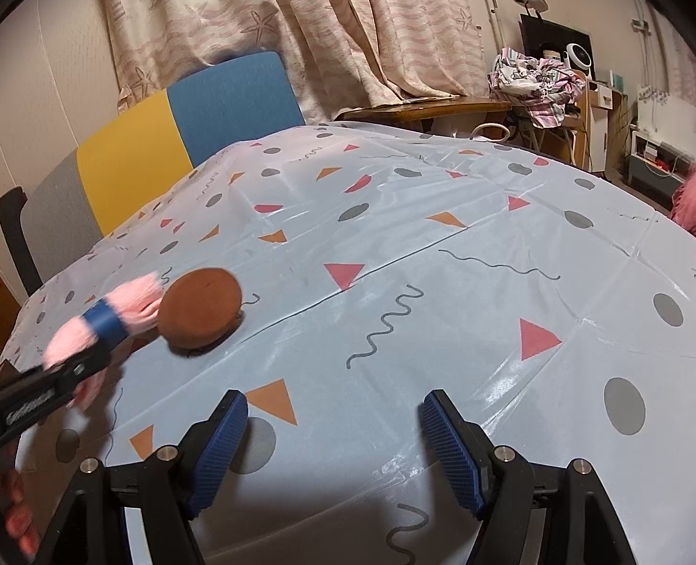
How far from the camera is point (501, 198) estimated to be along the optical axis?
0.253 metres

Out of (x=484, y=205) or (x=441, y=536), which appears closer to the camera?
(x=441, y=536)

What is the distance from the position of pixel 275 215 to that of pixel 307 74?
0.954 metres

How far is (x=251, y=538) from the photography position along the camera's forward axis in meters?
0.079

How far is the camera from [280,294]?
0.674 feet

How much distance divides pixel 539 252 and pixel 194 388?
9.90 inches

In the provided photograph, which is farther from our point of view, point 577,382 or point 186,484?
point 577,382

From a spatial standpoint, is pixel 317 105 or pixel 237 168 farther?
pixel 317 105

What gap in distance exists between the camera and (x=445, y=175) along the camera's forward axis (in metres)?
0.311

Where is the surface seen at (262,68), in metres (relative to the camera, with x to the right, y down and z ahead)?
(-0.263, -0.711, 0.744)

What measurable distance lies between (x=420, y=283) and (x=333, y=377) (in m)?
0.081

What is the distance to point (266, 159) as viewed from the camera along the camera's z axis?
442 millimetres

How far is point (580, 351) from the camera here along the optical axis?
0.374ft

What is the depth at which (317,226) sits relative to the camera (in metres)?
0.269

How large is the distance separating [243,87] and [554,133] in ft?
5.557

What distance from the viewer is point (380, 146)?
0.426 metres

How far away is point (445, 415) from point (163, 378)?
0.176 metres

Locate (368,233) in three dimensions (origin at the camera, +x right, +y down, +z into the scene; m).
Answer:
(0.017, -0.040, 0.238)

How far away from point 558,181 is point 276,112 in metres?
0.821

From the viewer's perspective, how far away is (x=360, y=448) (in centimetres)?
10.7

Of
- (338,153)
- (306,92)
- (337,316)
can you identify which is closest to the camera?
(337,316)

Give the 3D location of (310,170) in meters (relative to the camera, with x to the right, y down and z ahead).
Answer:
(-0.050, -0.154, 0.381)

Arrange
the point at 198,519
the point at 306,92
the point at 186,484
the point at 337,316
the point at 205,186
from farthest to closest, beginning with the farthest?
the point at 306,92, the point at 205,186, the point at 337,316, the point at 198,519, the point at 186,484
